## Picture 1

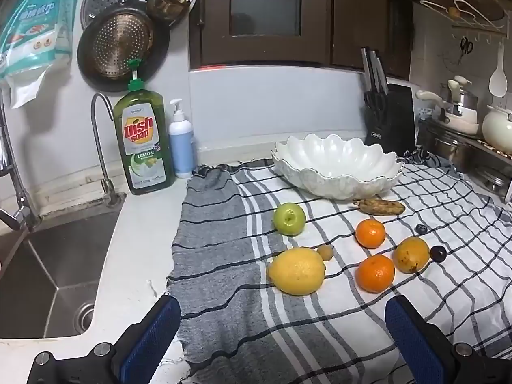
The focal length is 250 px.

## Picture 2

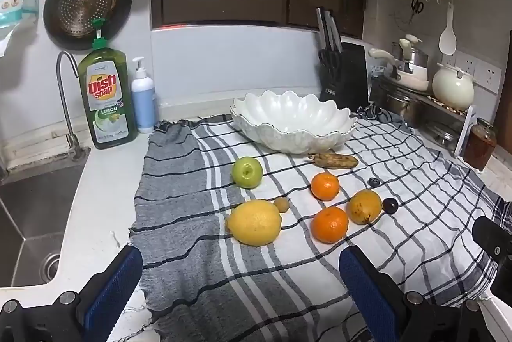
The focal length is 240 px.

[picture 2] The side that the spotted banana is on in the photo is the right.
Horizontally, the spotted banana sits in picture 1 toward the right.
